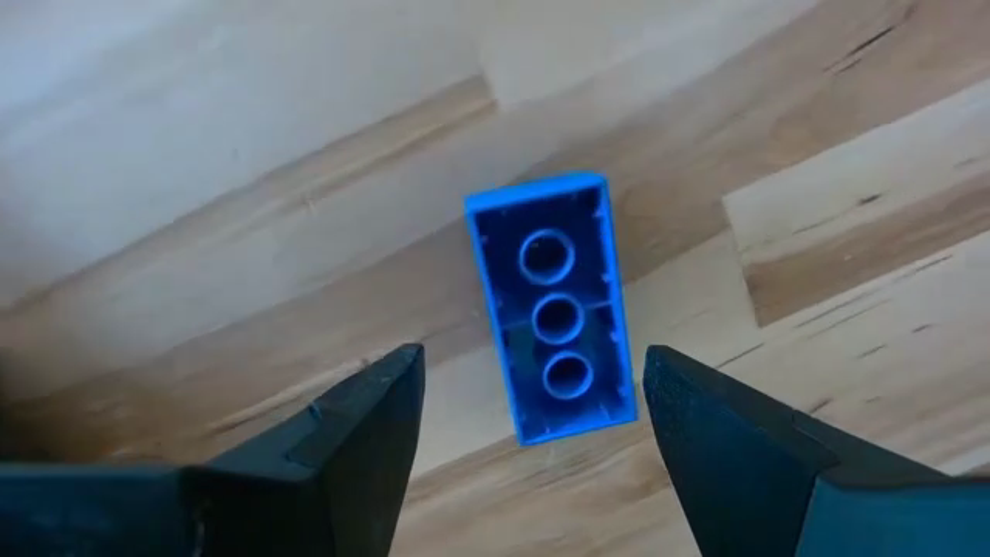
(1) Robot, how far forward along the approach axis is the blue block at column 551, row 307 from your fingertips in millimetres? No need to be exact. Just the number.
Solution: 13
(2) Find how much the blue block at column 551, row 307 is above or below the end effector axis, per the wrist camera. [millimetres] No need to be exact. Just the number. Use signs: + is up.
Solution: 10
(3) From the jaws, how far left or right is the blue block at column 551, row 307 in millimetres? No need to be exact. Just the number. Positive means right.
Solution: 2
